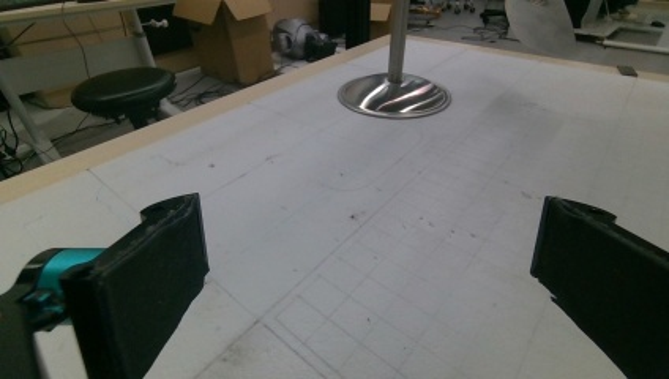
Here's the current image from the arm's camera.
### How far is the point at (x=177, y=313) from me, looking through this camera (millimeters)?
76 mm

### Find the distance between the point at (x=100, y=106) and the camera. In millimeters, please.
976 mm

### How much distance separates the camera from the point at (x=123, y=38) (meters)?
1.673 m

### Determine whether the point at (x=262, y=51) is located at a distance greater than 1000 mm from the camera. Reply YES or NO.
YES

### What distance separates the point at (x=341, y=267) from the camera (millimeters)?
231 mm

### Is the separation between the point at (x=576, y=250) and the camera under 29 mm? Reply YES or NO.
NO

